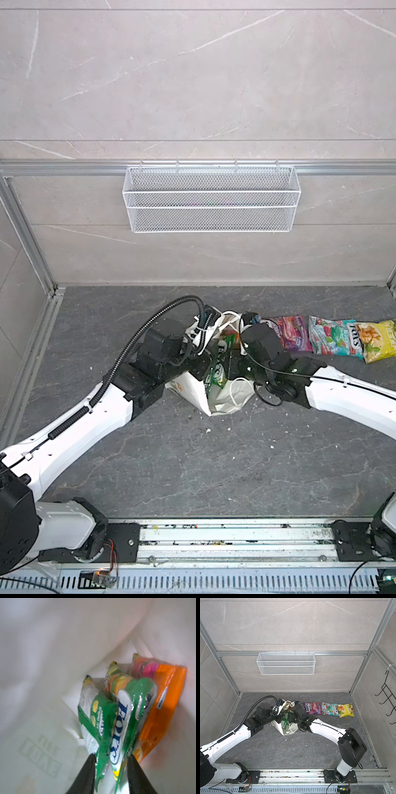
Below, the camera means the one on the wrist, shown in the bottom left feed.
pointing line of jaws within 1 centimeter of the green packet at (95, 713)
No
